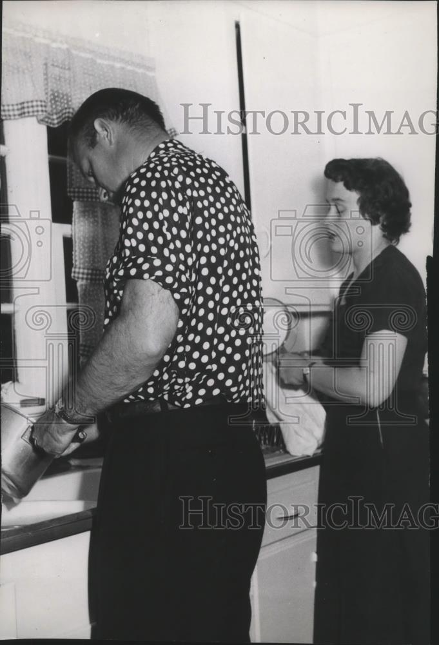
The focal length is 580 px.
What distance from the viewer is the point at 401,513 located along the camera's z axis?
61.1 inches

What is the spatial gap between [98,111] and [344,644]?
1.53m

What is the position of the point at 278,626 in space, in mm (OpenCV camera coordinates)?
(159, 816, 1563)

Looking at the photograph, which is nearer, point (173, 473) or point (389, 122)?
point (173, 473)

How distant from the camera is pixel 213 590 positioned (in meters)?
1.16

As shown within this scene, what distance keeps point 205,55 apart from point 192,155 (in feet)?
1.98

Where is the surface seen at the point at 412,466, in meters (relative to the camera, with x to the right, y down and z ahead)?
(0.52, 0.38, 1.55)

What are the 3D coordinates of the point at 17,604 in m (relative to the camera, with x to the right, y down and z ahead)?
(-0.43, 0.60, 1.24)

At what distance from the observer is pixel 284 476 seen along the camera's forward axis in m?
1.59

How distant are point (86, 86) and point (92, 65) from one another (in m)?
0.06

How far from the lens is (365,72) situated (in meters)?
1.59

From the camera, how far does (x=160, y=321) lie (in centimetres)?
103

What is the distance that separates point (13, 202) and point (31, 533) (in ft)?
2.60

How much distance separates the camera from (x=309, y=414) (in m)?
1.69

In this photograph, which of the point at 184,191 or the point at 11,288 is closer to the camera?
the point at 184,191

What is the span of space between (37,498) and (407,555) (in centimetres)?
97

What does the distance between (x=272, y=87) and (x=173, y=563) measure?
1282 millimetres

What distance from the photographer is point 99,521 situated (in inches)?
47.1

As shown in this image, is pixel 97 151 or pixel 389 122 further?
pixel 389 122

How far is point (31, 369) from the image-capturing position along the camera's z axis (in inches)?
59.2

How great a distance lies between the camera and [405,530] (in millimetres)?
1550
